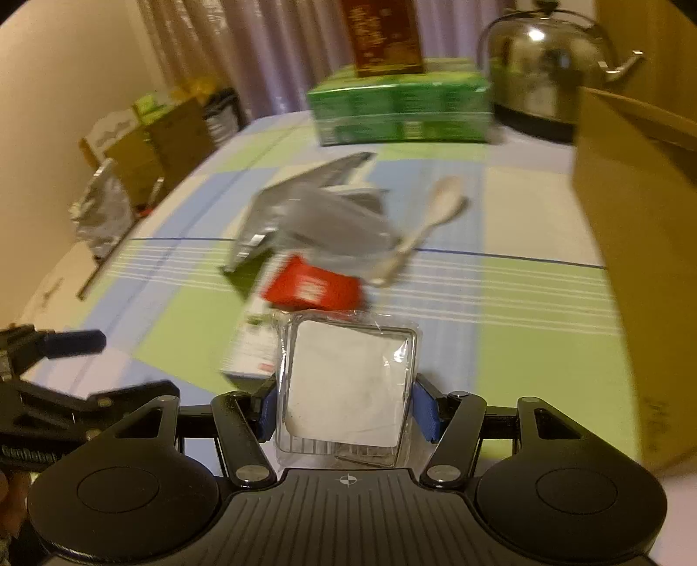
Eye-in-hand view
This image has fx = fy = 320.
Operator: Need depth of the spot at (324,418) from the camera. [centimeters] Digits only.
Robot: 10.8
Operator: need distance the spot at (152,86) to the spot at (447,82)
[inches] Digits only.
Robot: 74.1
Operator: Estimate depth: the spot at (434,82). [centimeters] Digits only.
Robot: 35.0
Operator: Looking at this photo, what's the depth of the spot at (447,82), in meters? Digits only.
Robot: 0.344
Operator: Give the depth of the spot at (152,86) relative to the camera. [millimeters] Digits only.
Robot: 1340
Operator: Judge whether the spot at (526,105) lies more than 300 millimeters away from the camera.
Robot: Yes.
